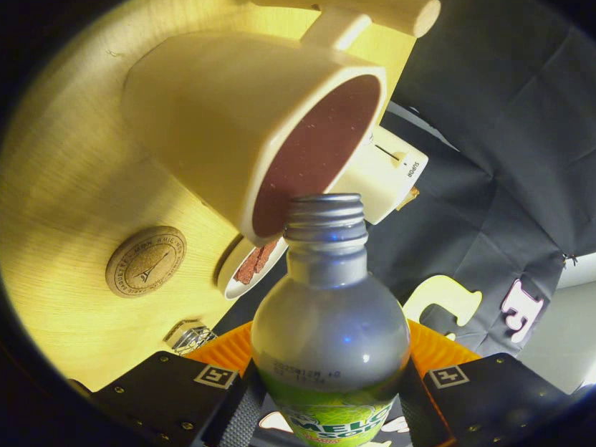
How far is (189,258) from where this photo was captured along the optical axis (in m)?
0.259

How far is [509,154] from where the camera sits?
0.603m

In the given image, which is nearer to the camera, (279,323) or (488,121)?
(279,323)

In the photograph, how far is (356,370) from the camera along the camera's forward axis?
0.066 m

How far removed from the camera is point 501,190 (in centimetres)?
76.9

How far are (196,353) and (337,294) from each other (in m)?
0.076

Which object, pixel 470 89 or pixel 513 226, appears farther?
pixel 513 226

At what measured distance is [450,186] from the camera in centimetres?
76.5

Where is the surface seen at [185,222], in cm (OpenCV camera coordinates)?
(-11.1, -0.1, 21.3)

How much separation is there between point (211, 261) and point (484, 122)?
3.226 ft

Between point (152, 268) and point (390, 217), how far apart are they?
699mm

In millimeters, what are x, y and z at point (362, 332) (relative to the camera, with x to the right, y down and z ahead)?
(21, 44, 71)

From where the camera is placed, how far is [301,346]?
72 millimetres

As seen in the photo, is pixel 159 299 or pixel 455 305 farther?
pixel 455 305

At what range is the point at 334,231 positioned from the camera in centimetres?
7.9

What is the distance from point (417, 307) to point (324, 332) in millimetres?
726

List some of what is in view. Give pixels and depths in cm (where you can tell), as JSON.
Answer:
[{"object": "pale wooden table", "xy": [70, 172]}, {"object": "round cork coaster", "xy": [145, 261], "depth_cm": 17.3}, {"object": "cream cup", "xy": [242, 121], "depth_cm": 5.4}, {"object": "silver bottle", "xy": [328, 314], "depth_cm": 7.4}, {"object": "small white dish", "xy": [249, 266]}]

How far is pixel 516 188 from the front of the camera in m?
0.686
